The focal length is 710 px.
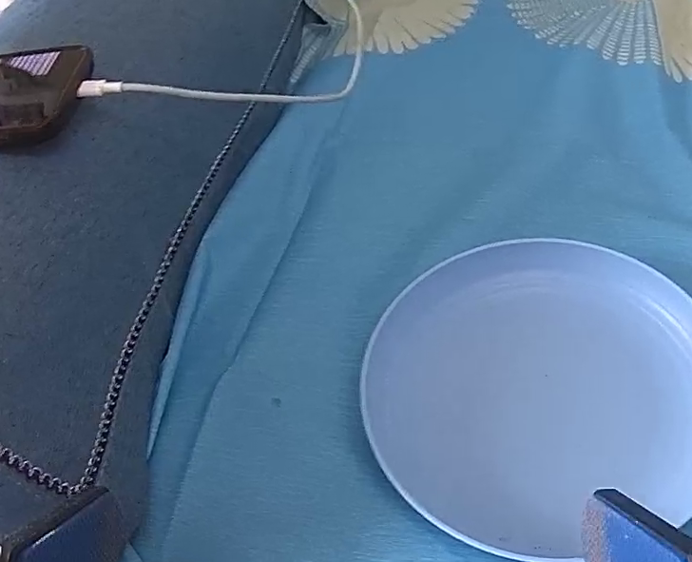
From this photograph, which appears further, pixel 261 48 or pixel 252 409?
pixel 261 48

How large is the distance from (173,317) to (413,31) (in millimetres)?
367

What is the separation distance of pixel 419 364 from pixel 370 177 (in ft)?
0.57

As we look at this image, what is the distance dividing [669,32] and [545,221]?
10.62 inches

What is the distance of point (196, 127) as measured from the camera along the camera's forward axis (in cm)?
44.8

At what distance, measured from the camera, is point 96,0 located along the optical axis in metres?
0.43

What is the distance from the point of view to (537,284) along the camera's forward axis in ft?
1.32

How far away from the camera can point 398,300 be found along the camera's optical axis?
38.9cm

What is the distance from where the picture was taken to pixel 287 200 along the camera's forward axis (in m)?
0.49

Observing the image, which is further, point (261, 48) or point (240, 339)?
point (261, 48)

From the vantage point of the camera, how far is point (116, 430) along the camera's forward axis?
13.77 inches

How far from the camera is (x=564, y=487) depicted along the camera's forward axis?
324 mm

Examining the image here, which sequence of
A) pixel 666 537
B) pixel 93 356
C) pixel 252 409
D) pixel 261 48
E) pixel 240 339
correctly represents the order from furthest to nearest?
pixel 261 48 → pixel 240 339 → pixel 252 409 → pixel 93 356 → pixel 666 537

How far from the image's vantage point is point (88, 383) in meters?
0.34

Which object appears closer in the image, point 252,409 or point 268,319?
point 252,409

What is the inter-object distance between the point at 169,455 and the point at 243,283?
0.12 metres

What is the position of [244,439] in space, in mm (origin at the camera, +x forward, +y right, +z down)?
(372, -55, 85)

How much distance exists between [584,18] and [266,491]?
1.641 feet

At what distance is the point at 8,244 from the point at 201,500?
0.16 meters

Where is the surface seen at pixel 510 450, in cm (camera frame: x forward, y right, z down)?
(34.2, 8.3, 8.4)

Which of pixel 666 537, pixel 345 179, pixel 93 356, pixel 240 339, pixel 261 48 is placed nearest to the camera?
pixel 666 537

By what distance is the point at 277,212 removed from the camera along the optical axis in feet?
1.59

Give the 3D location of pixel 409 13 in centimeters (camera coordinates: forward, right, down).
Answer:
(64.7, 6.0, -25.8)
